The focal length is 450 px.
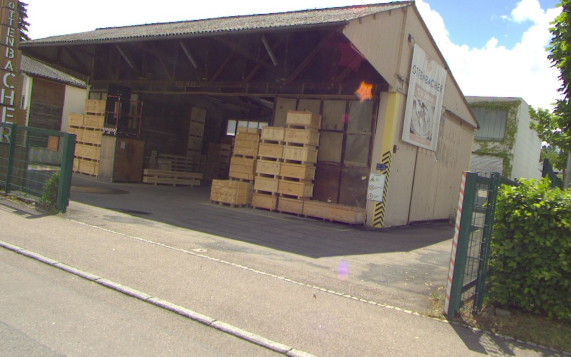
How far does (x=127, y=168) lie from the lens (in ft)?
70.9

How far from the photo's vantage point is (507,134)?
37649 mm

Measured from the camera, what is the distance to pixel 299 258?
8250 millimetres

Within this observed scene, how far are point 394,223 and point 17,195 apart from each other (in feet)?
36.3

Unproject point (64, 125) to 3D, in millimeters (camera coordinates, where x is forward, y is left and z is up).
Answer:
(28915, 13181, 3065)

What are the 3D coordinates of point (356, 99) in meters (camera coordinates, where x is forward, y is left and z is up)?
(15.29, -2.44, 2.59)

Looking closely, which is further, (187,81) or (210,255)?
(187,81)

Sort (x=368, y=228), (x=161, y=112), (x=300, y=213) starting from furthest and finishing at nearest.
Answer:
1. (x=161, y=112)
2. (x=300, y=213)
3. (x=368, y=228)

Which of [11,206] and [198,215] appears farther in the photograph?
[198,215]

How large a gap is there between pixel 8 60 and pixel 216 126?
18.3 meters

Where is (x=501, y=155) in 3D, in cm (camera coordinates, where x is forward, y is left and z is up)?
(3781, -1893, 199)

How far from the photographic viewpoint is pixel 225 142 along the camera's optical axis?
31.0m

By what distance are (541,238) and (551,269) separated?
385 mm

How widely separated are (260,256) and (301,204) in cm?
767

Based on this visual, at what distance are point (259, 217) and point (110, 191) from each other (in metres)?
6.57

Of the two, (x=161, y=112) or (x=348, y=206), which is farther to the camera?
(x=161, y=112)

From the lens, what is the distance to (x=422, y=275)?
25.7 ft

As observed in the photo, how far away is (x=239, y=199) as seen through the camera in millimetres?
16347

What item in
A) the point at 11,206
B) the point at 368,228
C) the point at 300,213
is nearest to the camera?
the point at 11,206

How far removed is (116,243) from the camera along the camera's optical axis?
26.6ft

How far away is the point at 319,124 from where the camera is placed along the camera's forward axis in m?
16.0

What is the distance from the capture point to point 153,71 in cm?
2271

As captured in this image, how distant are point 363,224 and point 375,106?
151 inches
